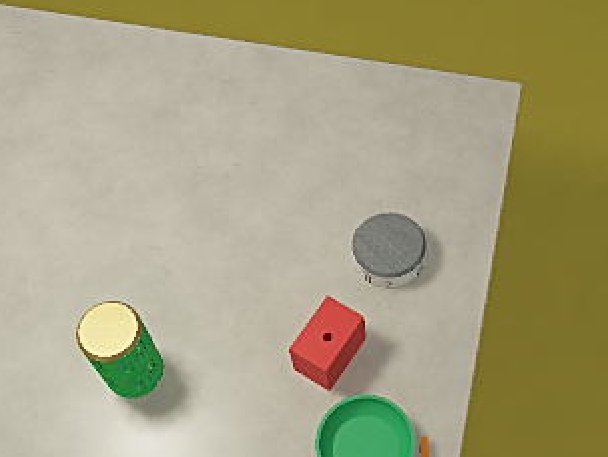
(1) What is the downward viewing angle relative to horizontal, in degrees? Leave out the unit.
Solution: 62
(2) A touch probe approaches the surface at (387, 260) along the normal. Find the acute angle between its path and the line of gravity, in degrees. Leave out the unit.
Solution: 0
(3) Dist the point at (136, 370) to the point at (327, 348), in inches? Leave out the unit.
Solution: 8
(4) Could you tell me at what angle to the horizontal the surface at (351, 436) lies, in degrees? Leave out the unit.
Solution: 0
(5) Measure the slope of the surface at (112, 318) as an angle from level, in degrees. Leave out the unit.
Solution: 0
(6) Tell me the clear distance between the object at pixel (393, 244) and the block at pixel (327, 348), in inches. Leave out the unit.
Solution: 2
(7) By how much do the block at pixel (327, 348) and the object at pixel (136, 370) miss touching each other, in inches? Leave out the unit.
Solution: 6
